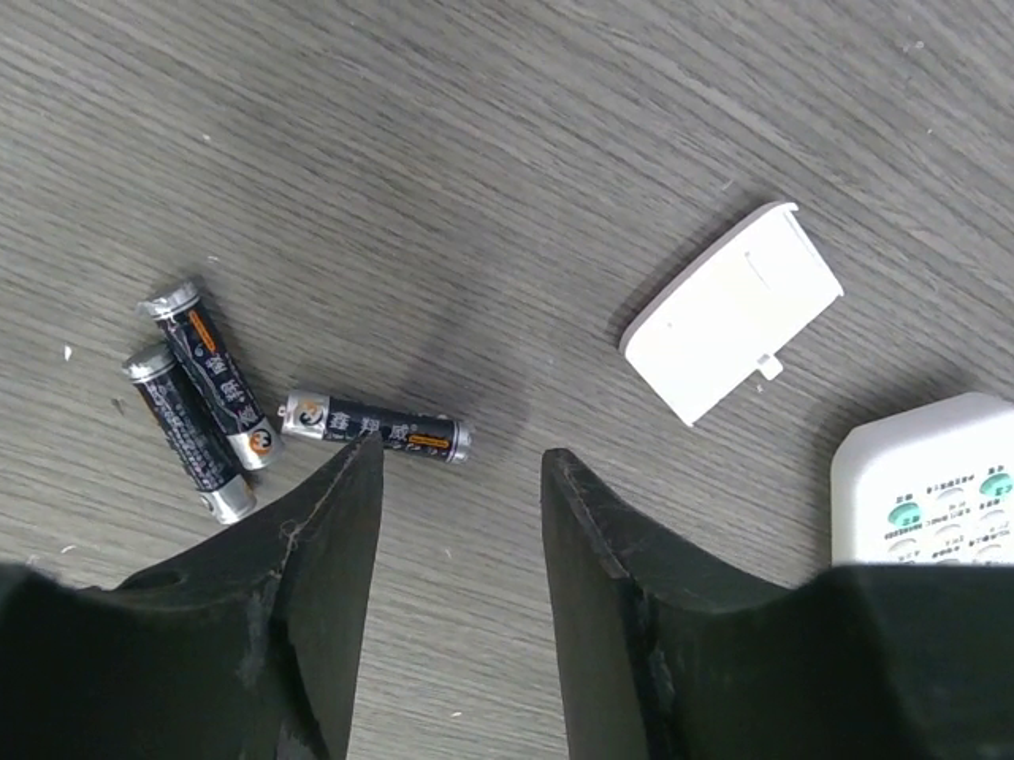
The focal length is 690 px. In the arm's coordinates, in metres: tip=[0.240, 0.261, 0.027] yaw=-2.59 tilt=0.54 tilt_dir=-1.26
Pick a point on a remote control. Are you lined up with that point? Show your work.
Remote control: pixel (932, 466)
Going straight down, the gripper lands at: (454, 444)
Error right in the picture ≈ 0.117 m
Error up in the picture ≈ -0.009 m
Picture right, in the arm's axes = (cos(yaw), sin(yaw)) = (cos(-2.59), sin(-2.59)) = (-0.852, -0.524)
Picture up, in the arm's axes = (-sin(yaw), cos(yaw)) = (0.524, -0.852)
Move = error right · picture right + error up · picture up = 0.117 · (-0.852, -0.524) + (-0.009) · (0.524, -0.852) = (-0.104, -0.054) m
Goal = tip + move = (0.240, 0.261) + (-0.104, -0.054) = (0.136, 0.207) m
Length of the move = √((-0.104)² + (-0.054)²) = 0.117 m
Lined up (within 0.02 m)? 0.117 ≥ 0.02, so no
